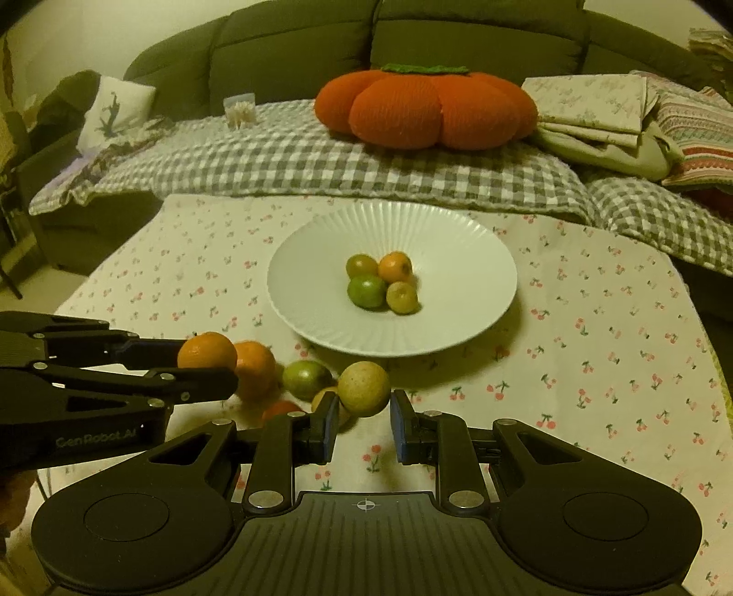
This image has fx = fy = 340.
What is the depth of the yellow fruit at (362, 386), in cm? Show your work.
Physical size ~ 2.3 cm
Opposite edges: (353, 364), (375, 414)
Apparent size = sqrt((375 - 353)**2 + (414 - 364)**2) = 55 px
Depth = focal length * physical size / apparent size = 340 * 2.3 / 55 = 14.2 cm
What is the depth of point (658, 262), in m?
0.309
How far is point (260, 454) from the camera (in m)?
0.073
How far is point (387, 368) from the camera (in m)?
0.252
